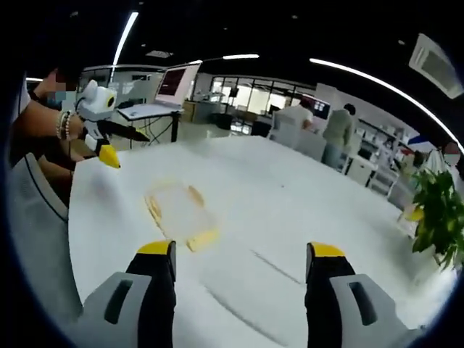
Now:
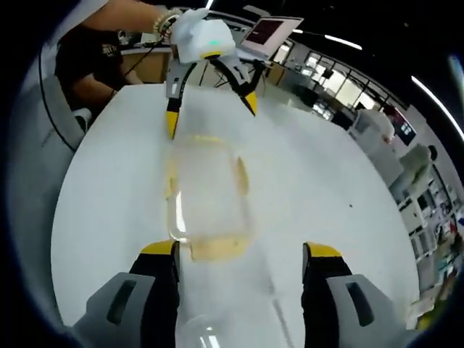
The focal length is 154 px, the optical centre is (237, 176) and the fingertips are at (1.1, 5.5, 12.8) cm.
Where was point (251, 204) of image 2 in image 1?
[210, 210]
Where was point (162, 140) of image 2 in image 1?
[129, 194]
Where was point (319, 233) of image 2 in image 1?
[269, 214]
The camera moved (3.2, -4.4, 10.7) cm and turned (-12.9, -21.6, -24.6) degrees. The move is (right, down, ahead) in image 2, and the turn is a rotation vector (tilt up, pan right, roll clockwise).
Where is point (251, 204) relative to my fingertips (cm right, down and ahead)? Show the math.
Same point in image 1: (210, 210)
Lens distortion: small
With the camera's turn undone = (210, 210) rotated by (12.9, 21.6, 24.6) degrees = (263, 174)
Parallax in y = 174 − 204 = -30 px
Pixels from centre = 174 − 176 = -2 px
Depth = (focal length × move down − pixels from centre × move ahead) ÷ parallax = (154 × (-4.4) − (-2) × 10.7) ÷ (-30) = (-677.6 − (-21.4)) ÷ (-30) = -656.2 ÷ (-30) = 21.9 cm
Right of the camera = (x − centre x) × depth ÷ focal length = (251 − 237) × 21.9 ÷ 154 = 2.0 cm
Down from the camera = (y − centre y) × depth ÷ focal length = (204 − 176) × 21.9 ÷ 154 = 4.0 cm
Offset = (right, down, depth) − fingertips = (2.0, 4.0, 21.9) − (1.1, 5.5, 12.8) = (0.9, -1.5, 9.1) cm
Between the fingers? no
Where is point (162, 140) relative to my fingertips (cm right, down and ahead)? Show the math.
Same point in image 1: (129, 194)
Lens distortion: too large to triangulate
Depth ≈ 24.6 cm
Right of the camera ≈ -13.6 cm
Down from the camera ≈ -6.5 cm
Offset = (right, down, depth) − fingertips = (-13.6, -6.5, 24.6) − (1.1, 5.5, 12.8) = (-14.7, -12.0, 11.8) cm
Between the fingers? no
